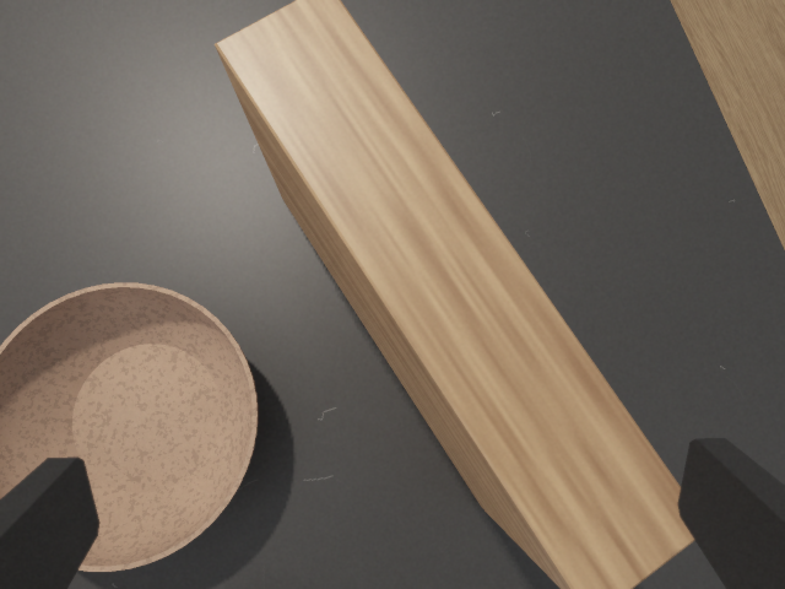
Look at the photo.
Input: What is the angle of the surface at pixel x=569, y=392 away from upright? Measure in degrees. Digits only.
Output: 90
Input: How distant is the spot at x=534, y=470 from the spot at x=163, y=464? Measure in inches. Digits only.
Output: 7.8
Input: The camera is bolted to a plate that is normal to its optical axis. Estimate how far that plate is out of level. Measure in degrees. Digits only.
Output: 10
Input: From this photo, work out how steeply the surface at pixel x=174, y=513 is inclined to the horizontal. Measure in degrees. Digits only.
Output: 49
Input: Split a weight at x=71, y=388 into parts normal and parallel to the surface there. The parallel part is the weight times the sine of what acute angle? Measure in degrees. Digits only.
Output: 40
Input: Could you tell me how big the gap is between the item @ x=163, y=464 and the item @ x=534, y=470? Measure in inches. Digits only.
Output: 2.2
